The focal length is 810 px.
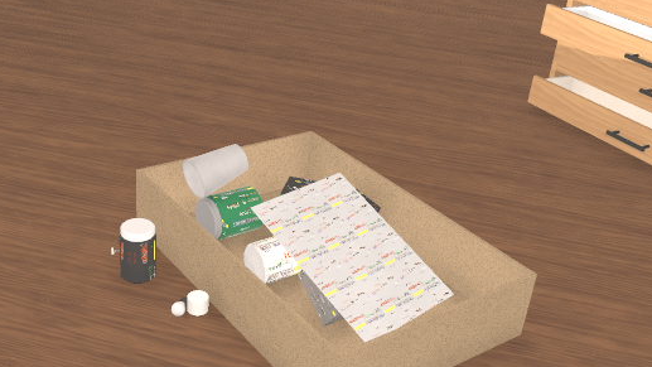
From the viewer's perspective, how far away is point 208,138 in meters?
1.902

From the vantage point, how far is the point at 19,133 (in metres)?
1.826

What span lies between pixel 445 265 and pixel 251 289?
39.9 centimetres

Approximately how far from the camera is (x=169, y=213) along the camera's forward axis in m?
1.395

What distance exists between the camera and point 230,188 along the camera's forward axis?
1621 millimetres

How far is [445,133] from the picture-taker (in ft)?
6.781

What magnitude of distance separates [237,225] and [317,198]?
179mm

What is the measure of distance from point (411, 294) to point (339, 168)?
404 mm

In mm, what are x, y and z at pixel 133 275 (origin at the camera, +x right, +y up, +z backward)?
(-323, -154, -1349)

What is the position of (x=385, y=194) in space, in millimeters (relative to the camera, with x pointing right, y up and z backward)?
(112, -22, -1543)

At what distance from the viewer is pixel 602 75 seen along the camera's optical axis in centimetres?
214.3

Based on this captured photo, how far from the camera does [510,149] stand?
2.016 meters

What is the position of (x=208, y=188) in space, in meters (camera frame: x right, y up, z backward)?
(-0.211, -0.009, -1.459)

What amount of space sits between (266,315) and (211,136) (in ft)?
2.610

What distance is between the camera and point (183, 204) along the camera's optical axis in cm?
156.5

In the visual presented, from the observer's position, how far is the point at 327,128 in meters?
2.022

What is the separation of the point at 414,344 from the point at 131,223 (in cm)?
51.1
